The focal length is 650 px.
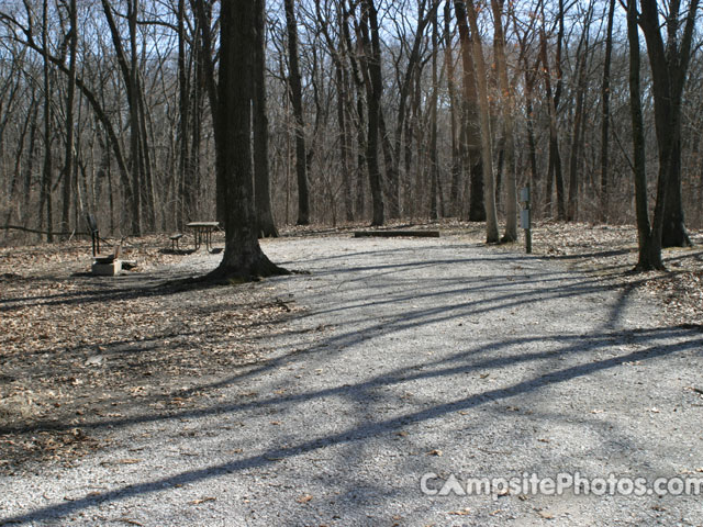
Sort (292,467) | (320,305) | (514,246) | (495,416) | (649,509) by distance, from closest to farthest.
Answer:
(649,509) → (292,467) → (495,416) → (320,305) → (514,246)

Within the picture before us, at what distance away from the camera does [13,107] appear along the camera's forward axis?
36.4 meters

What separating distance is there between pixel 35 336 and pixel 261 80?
12.8 m

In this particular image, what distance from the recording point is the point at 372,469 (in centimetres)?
365

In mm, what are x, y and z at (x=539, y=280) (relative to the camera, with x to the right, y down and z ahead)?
(2977, 269, 10378)

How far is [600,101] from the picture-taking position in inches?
1312

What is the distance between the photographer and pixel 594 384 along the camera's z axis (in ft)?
16.8

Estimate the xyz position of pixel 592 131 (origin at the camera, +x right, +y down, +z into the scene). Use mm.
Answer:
(12566, -6903, 34271)

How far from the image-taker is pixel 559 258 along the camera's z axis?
43.0 feet

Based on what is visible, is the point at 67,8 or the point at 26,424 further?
the point at 67,8

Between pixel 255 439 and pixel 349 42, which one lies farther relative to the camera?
pixel 349 42

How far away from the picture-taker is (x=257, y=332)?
7.55 meters

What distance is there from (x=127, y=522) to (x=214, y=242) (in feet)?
55.5

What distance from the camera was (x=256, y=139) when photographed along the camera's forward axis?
18.7 metres

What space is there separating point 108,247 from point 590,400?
51.6ft

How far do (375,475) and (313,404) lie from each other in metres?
1.38

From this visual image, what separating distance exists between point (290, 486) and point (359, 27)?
23922 millimetres

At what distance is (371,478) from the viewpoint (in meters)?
3.54

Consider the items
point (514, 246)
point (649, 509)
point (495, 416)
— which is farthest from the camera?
point (514, 246)

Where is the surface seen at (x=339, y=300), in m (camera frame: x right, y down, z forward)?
(-0.16, 0.52, 9.19)

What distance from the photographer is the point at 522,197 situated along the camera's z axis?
13.2 metres

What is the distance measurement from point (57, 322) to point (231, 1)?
5919 millimetres

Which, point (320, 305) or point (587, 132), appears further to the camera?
point (587, 132)
